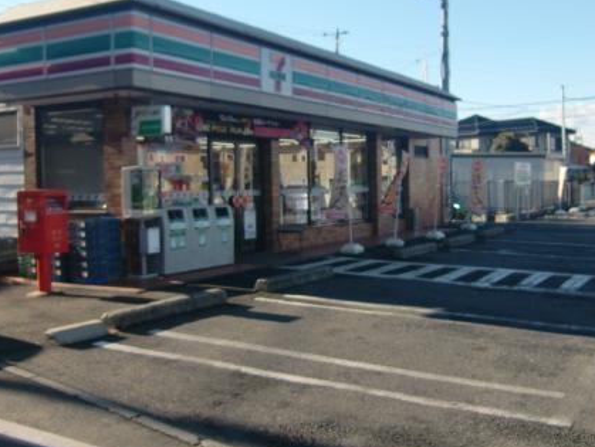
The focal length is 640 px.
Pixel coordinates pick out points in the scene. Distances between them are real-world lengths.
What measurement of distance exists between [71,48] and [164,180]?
2.91m

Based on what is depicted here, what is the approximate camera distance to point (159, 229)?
11.9m

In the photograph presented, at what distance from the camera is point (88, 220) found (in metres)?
11.4

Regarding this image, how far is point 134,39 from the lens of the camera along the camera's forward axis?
10711 mm

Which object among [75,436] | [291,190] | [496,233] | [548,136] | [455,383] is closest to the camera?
[75,436]

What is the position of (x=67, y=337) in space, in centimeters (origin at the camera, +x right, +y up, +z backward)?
(-268, -132, -777)

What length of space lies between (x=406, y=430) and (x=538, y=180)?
36694 millimetres

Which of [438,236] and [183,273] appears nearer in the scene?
[183,273]

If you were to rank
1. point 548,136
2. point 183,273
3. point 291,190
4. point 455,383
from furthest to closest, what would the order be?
point 548,136, point 291,190, point 183,273, point 455,383

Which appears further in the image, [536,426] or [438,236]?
[438,236]

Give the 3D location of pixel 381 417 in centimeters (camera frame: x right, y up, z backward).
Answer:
(71, -163, -545)

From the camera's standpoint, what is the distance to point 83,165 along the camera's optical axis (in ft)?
41.5

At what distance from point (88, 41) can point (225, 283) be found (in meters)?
4.80

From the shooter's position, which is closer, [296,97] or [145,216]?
[145,216]

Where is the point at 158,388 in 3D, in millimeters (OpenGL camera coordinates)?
(-1309, -1553, -6254)

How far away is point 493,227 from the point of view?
73.8 ft

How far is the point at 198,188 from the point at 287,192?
334 centimetres

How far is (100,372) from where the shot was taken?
22.1 feet

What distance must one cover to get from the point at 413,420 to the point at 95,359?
3.65 m

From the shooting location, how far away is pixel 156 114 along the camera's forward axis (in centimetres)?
1146

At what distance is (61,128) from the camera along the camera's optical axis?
12.9 meters

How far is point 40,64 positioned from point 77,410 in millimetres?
8133

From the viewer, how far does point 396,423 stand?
5306 mm
